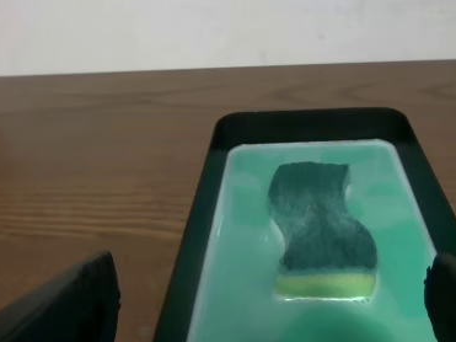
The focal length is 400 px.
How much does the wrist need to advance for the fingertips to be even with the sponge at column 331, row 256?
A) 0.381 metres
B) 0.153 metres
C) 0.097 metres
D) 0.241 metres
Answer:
B)
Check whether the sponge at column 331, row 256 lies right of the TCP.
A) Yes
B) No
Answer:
A)
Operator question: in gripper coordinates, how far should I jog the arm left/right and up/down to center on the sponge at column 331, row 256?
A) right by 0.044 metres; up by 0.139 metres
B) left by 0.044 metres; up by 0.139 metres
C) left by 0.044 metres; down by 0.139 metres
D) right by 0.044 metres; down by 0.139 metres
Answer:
D)
